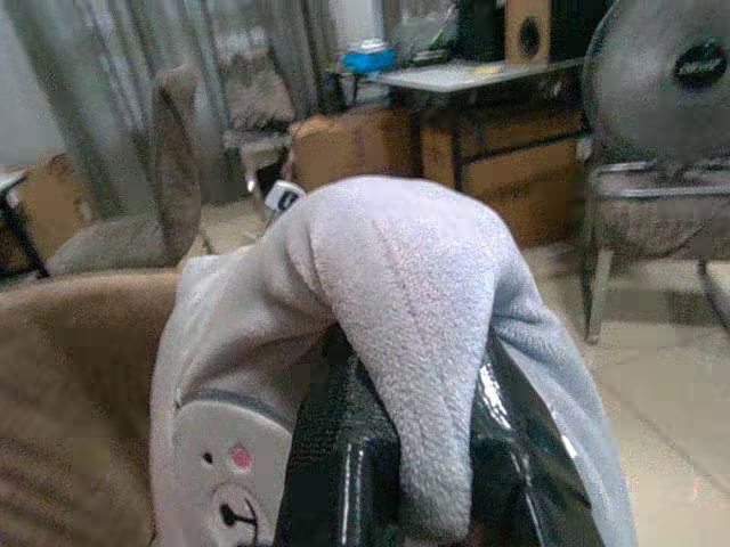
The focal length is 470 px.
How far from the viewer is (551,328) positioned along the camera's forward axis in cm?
10.4

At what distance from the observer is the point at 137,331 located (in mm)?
589

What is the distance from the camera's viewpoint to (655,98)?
3.498 feet

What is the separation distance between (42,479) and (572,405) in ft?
1.99

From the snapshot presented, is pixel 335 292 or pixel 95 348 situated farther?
pixel 95 348

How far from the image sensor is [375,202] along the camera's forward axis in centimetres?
7.9

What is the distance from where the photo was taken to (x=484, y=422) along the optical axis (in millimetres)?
61

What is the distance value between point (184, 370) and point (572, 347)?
0.10m

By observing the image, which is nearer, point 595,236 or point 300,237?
point 300,237

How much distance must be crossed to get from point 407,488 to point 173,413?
0.276 feet

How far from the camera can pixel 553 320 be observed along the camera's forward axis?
108 mm

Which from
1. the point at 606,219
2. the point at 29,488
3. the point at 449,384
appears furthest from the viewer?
the point at 606,219

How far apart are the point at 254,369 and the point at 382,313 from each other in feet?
0.17

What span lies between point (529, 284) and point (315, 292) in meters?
0.05

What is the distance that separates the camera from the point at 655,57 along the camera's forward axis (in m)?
1.04

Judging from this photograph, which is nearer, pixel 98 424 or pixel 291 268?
pixel 291 268

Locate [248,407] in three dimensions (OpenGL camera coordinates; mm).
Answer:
(-28, -31, -107)

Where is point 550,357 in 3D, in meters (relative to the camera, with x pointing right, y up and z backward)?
(0.039, -0.018, -0.099)

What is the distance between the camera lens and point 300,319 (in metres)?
0.09

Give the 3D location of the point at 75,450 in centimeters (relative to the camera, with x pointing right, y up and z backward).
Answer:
(-34.4, -21.0, -54.8)

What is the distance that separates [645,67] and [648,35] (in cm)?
6.6

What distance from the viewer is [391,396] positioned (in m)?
0.06

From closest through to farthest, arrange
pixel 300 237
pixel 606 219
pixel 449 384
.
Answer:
pixel 449 384
pixel 300 237
pixel 606 219
